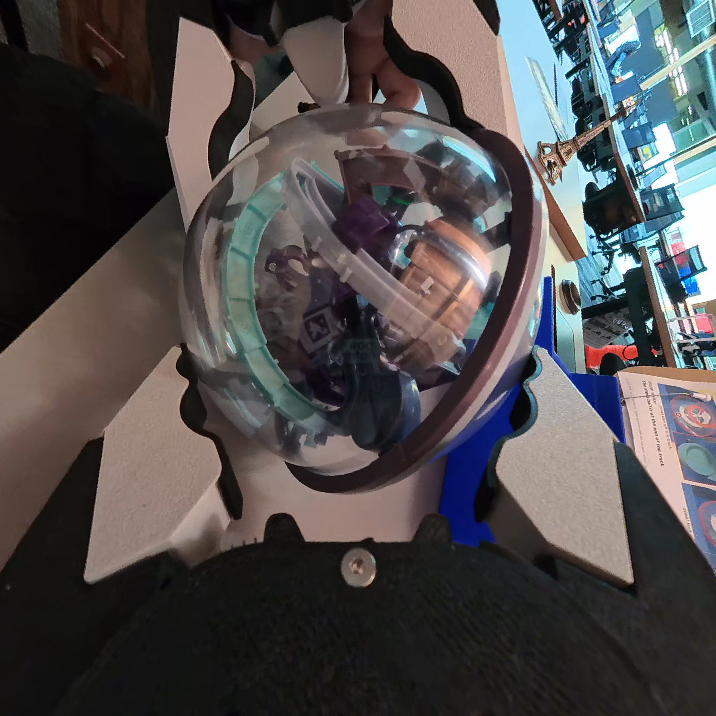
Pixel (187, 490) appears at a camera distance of 6.5 centimeters.
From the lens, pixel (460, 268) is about 8.5 centimeters away.
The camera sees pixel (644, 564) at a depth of 5.4 centimeters.
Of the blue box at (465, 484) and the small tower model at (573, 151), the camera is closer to the blue box.
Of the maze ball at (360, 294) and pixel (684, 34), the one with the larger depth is pixel (684, 34).
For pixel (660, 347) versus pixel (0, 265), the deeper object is pixel (660, 347).
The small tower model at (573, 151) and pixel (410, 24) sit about 85.8 centimeters from each other.
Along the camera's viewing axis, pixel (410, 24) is 11.0 centimeters out.
